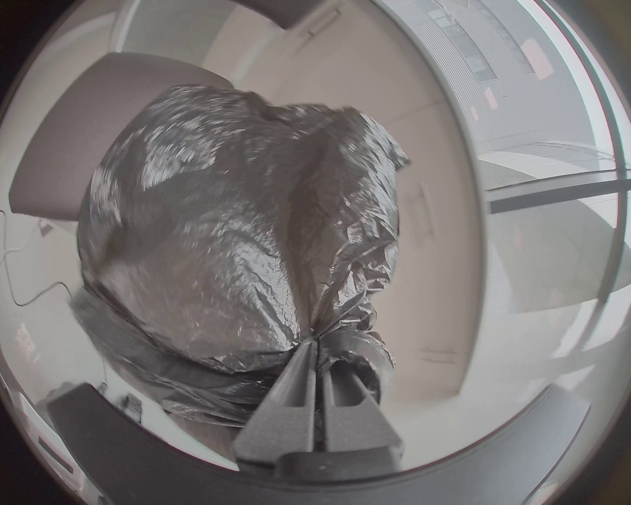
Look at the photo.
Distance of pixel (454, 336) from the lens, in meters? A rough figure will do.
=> 0.46 m
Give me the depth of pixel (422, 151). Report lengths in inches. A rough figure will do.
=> 12 in
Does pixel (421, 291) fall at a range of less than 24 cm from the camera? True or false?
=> false
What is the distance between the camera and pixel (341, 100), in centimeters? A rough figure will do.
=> 33 cm
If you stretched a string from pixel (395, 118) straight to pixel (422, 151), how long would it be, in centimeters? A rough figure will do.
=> 10 cm
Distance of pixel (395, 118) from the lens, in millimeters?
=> 292 mm
